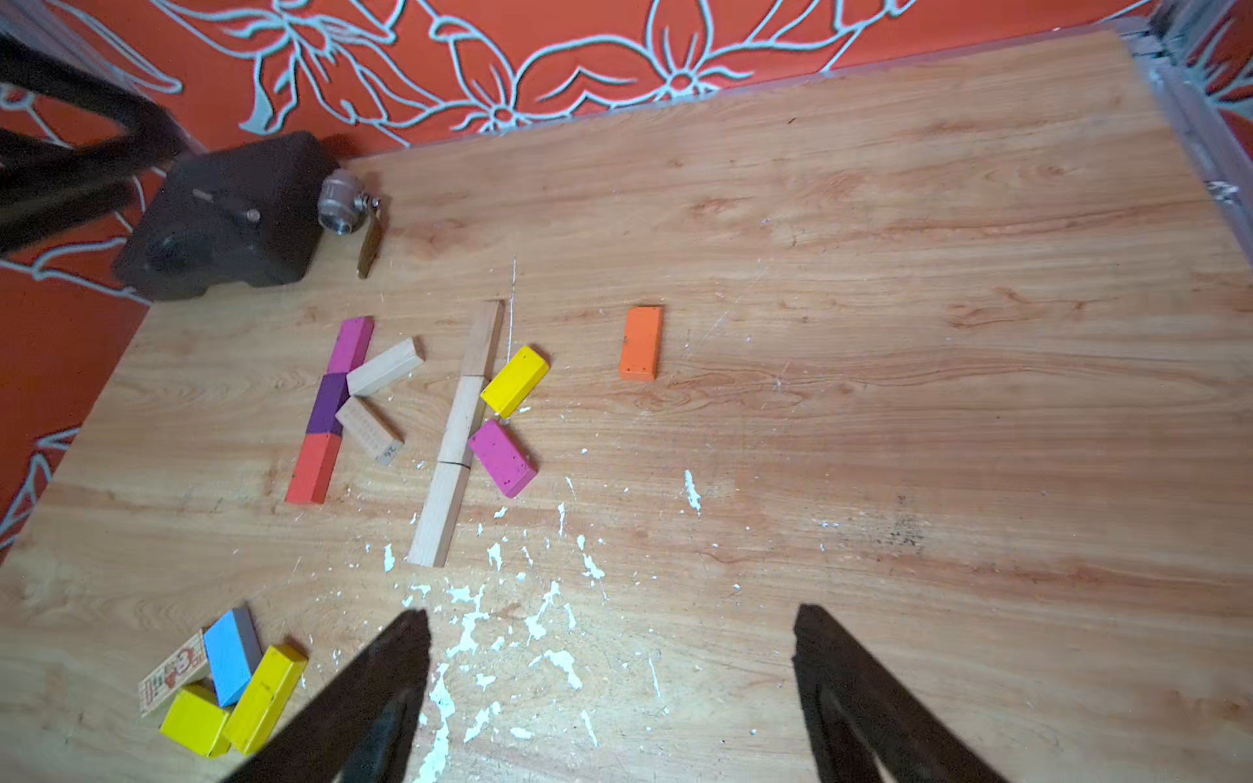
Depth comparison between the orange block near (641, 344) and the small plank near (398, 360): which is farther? The small plank sits farther back.
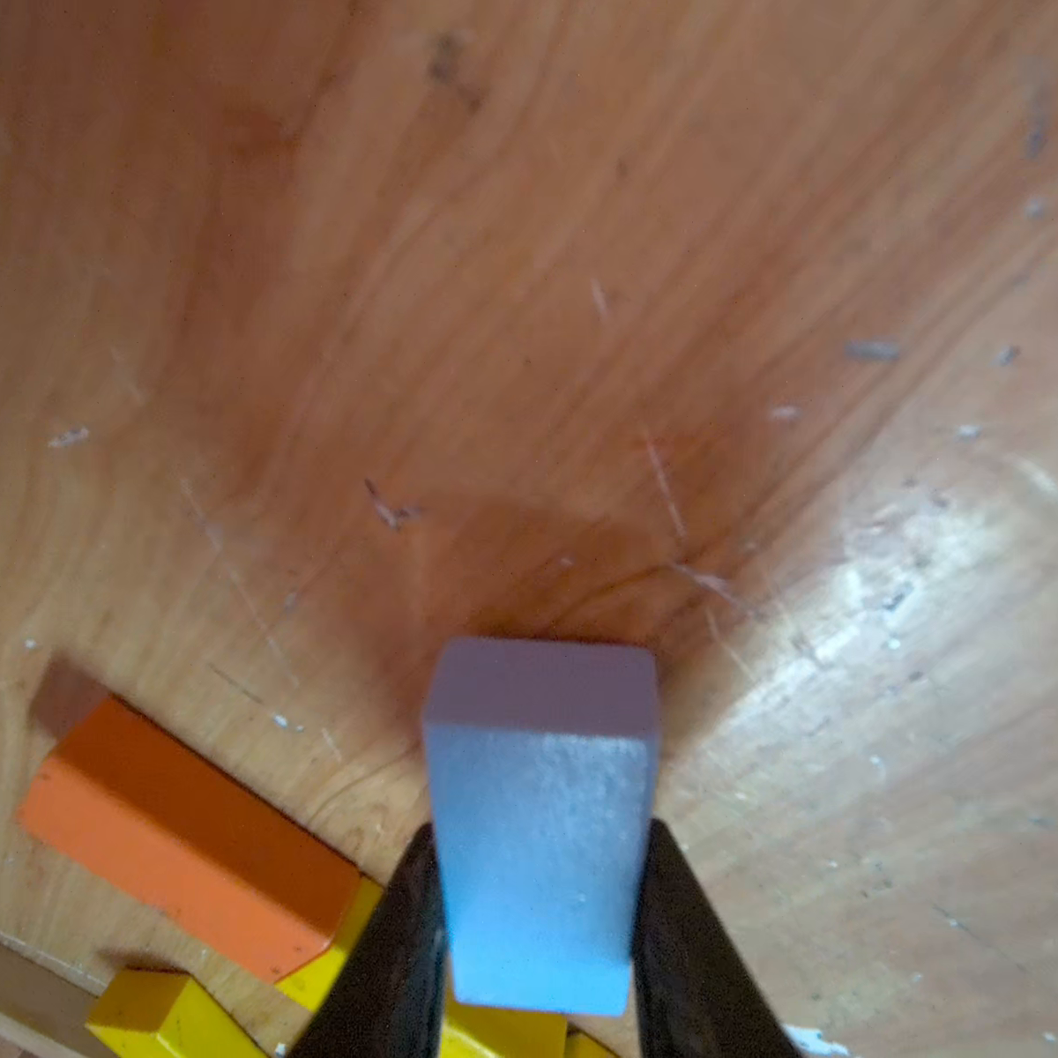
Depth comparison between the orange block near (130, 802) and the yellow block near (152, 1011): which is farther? The yellow block sits farther back.
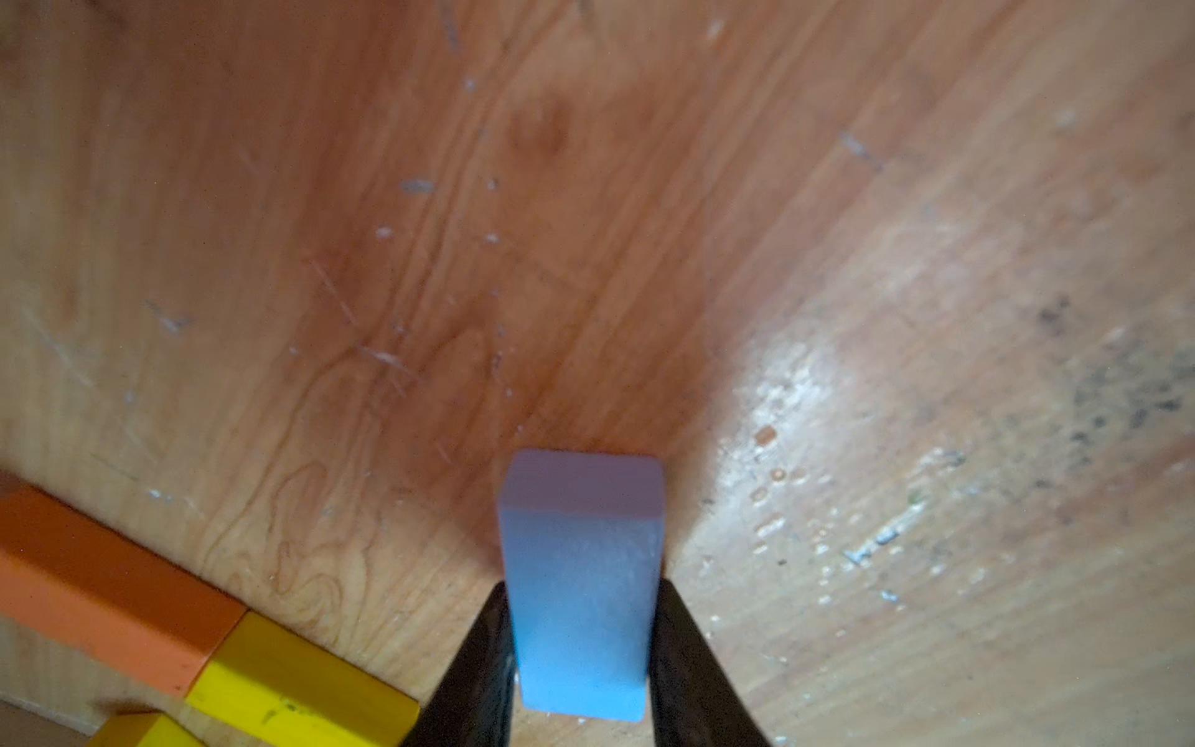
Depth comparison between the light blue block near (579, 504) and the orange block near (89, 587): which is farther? The orange block sits farther back.
